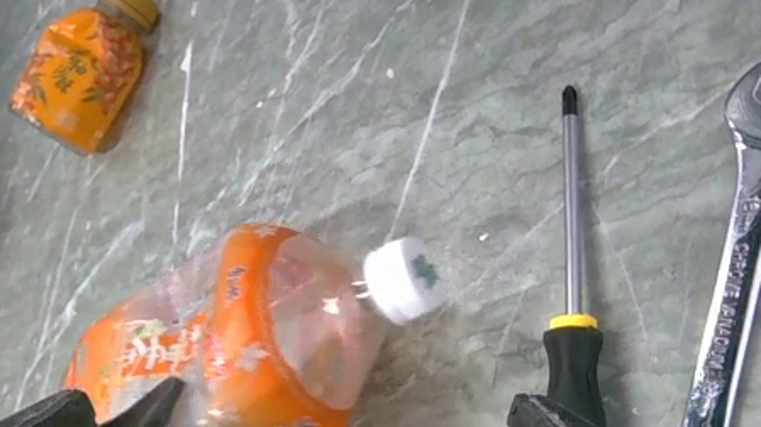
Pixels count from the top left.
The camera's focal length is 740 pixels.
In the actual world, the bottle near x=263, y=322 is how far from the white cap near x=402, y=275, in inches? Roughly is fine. 2 in.
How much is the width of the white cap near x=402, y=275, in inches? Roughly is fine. 1 in.
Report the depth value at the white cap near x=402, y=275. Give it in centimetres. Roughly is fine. 27 cm.
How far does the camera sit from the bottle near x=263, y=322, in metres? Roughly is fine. 0.28 m.
